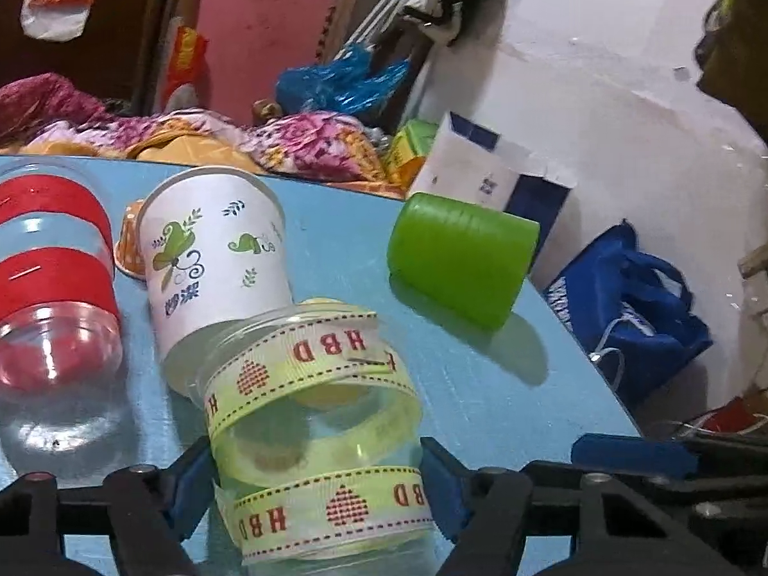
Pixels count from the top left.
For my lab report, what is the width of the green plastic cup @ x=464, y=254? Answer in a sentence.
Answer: It's about 81mm across.
